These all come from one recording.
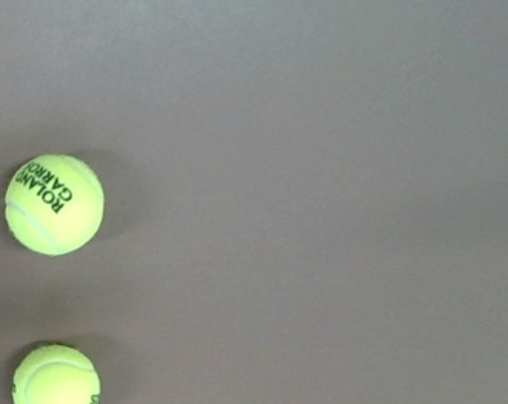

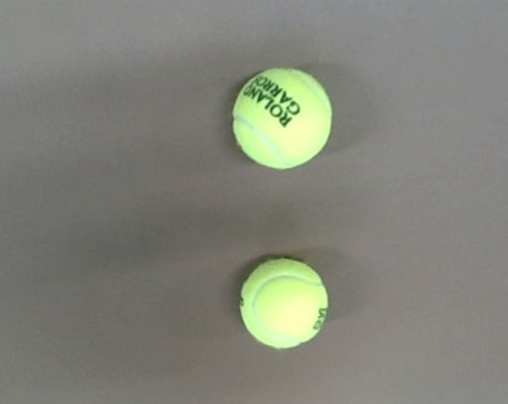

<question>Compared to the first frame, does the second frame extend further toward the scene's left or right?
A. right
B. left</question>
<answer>B</answer>
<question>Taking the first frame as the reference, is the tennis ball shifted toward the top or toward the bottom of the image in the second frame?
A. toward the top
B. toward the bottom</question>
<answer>A</answer>
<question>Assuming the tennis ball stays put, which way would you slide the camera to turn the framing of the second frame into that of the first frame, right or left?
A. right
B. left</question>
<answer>A</answer>
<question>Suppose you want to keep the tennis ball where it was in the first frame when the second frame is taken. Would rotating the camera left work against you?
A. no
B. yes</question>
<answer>B</answer>
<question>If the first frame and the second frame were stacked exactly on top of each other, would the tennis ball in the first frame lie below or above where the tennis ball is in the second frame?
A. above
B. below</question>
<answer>B</answer>
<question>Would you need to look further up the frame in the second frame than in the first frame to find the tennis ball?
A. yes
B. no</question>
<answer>A</answer>
